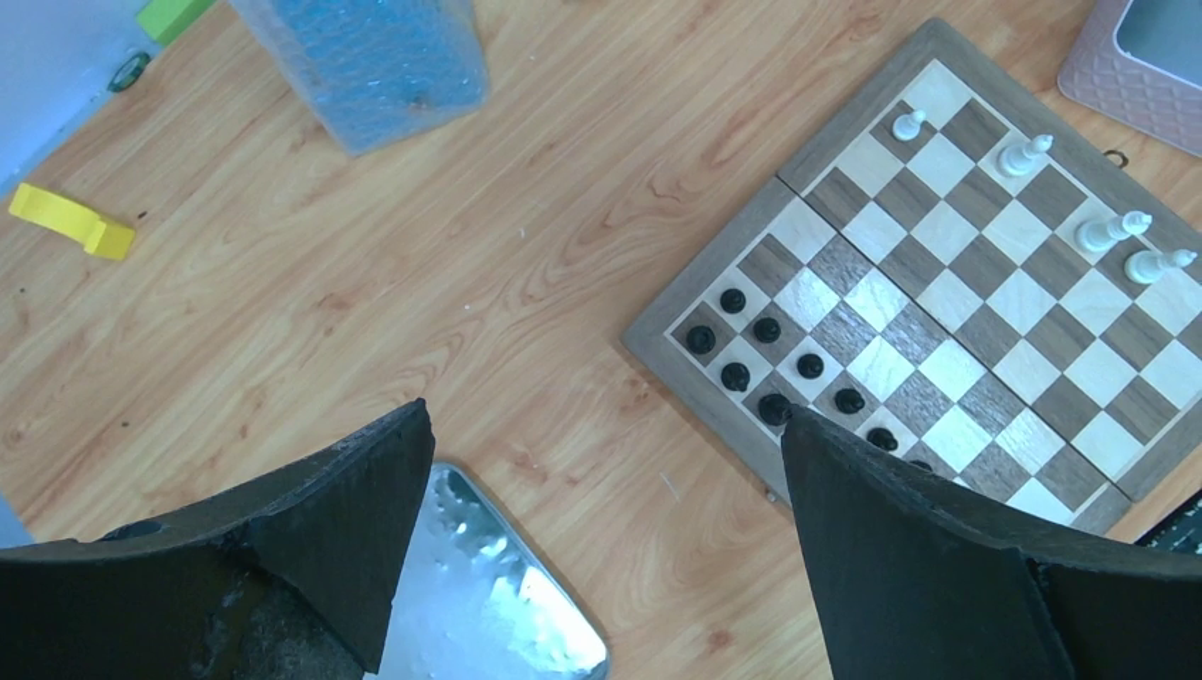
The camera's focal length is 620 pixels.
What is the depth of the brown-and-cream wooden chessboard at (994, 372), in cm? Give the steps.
Actual size ≈ 28.5 cm
Edge pixels: (783, 168), (1130, 502)
Size in pixels = √((1130 − 783)² + (502 − 168)²) = 482 px
Depth = focal length × actual size / size in pixels = 620 × 28.5 / 482 = 36.7 cm
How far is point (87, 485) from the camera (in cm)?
44.9
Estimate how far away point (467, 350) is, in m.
0.426
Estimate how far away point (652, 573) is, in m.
0.406
